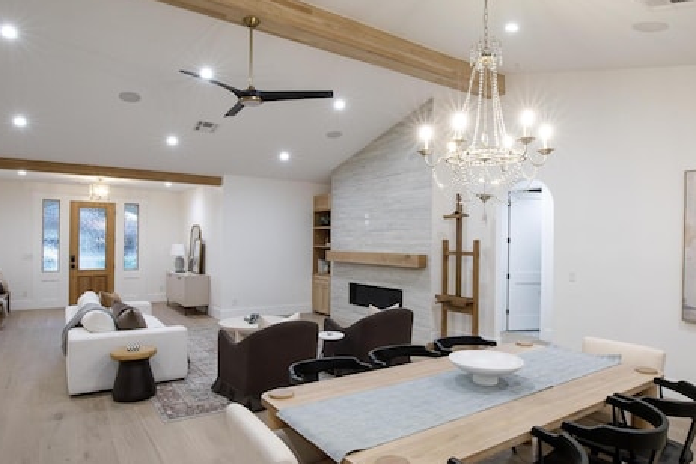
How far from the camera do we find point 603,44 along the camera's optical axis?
3.79 meters

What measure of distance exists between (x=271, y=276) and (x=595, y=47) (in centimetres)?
669

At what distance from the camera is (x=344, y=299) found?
8.21 m

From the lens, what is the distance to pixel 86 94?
534cm

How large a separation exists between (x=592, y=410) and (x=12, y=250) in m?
10.6

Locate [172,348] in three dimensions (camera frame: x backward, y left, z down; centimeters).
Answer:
(-463, 179, 120)

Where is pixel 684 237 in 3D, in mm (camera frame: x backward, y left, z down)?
(-3999, -3106, 50)

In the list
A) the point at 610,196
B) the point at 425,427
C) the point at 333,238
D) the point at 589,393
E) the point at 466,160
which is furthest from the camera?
the point at 333,238

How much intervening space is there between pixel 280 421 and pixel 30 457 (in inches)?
88.6

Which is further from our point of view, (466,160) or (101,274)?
(101,274)

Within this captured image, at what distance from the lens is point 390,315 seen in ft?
15.0

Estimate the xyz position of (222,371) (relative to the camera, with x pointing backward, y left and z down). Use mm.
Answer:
(-4271, 1187, 1327)

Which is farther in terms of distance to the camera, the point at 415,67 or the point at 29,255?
the point at 29,255

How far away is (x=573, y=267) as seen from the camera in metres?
4.75

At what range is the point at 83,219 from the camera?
9.80m

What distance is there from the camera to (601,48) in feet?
12.8

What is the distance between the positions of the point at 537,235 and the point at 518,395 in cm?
541

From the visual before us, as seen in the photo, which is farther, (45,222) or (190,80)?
(45,222)

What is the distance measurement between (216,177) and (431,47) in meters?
5.11

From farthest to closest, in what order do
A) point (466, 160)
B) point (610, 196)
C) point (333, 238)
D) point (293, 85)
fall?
point (333, 238), point (293, 85), point (610, 196), point (466, 160)

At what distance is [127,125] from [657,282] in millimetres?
6568

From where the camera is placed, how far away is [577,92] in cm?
474

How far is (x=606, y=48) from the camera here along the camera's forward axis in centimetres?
388
